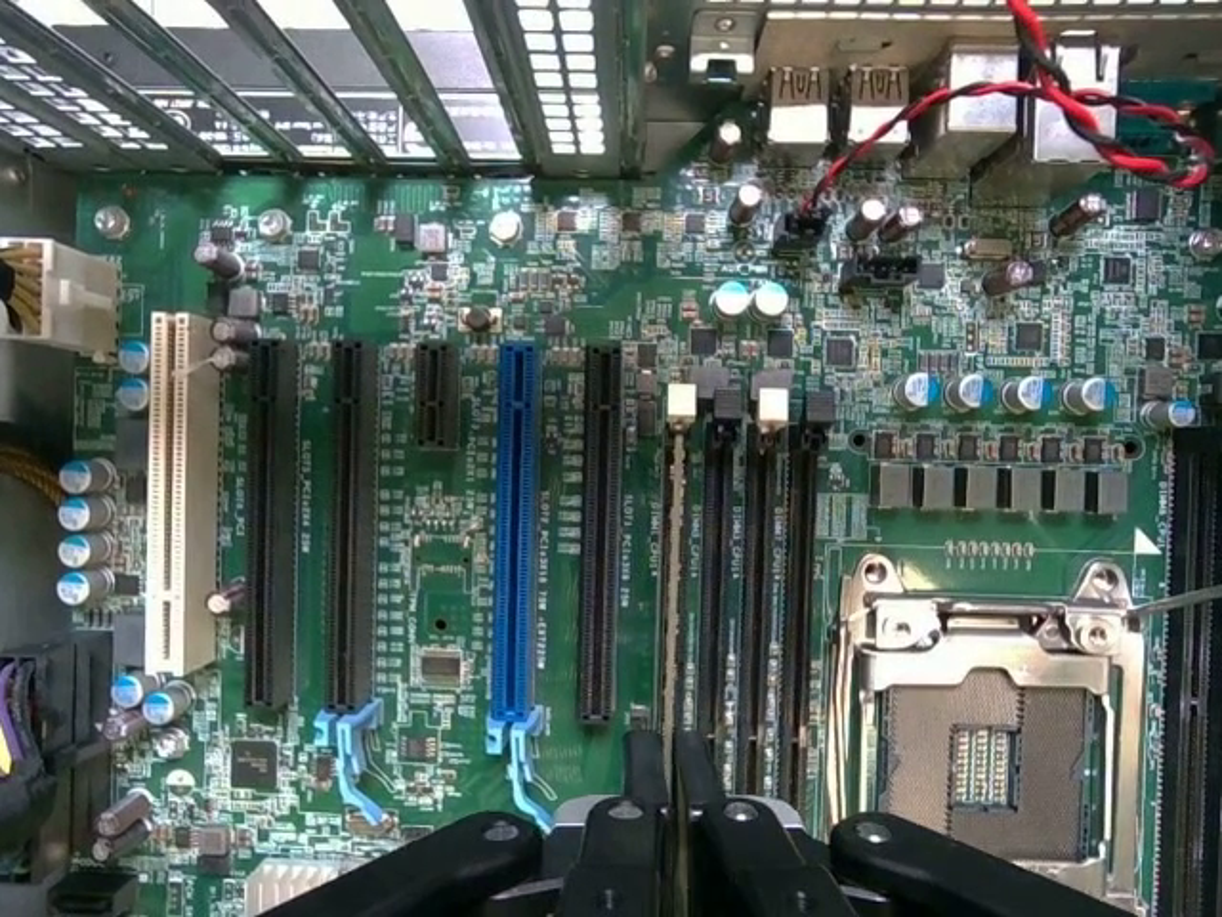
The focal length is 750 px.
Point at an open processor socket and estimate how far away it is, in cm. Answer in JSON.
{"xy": [984, 734], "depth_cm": 18.3}
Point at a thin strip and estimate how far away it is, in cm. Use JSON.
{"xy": [673, 575], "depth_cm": 18.4}
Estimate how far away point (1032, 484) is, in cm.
17.8
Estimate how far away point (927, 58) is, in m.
0.161
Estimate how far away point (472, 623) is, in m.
0.188
